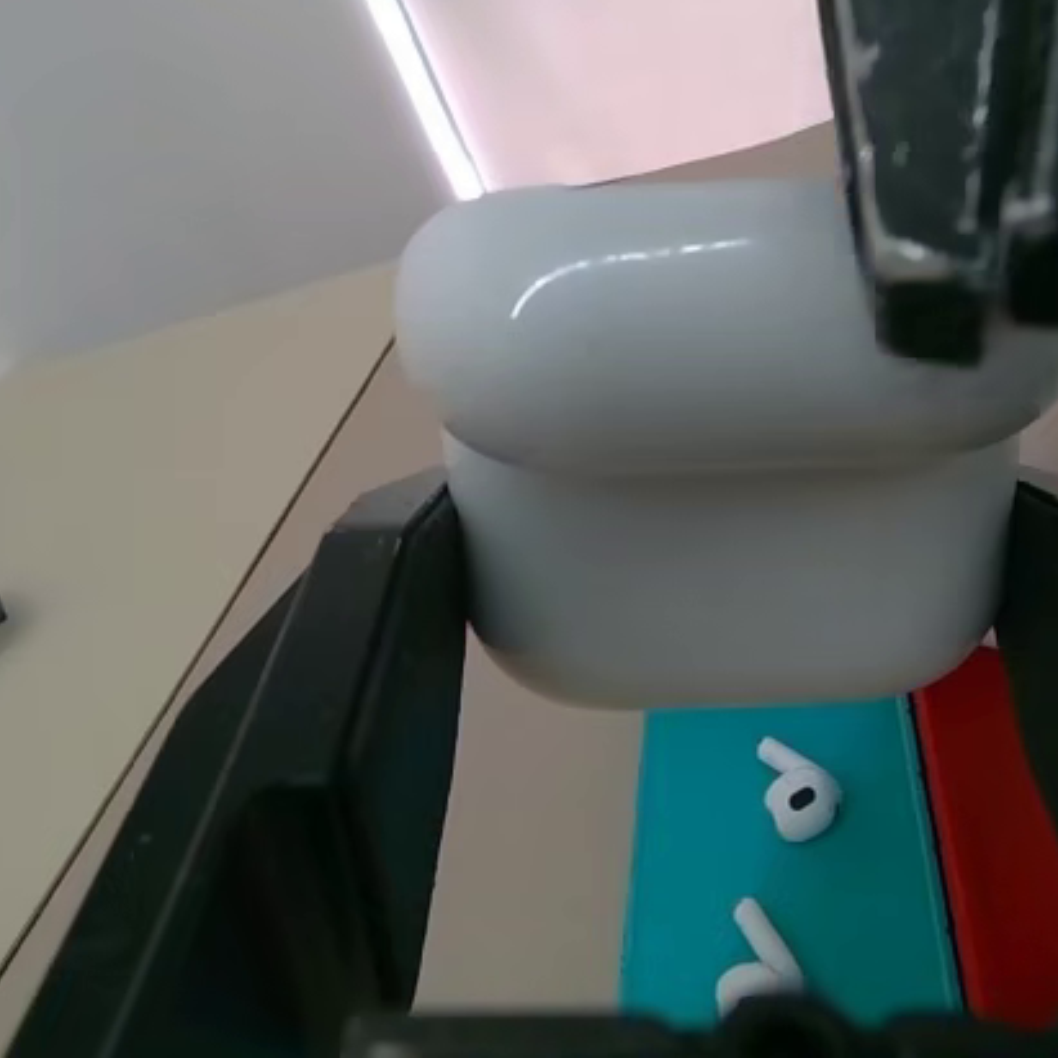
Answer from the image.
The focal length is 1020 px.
How much jaw opening does the white case require? A rough figure will do. approx. 0.05m
Give me the range from the camera to the teal tray. A rough figure will do. approx. 0.20m
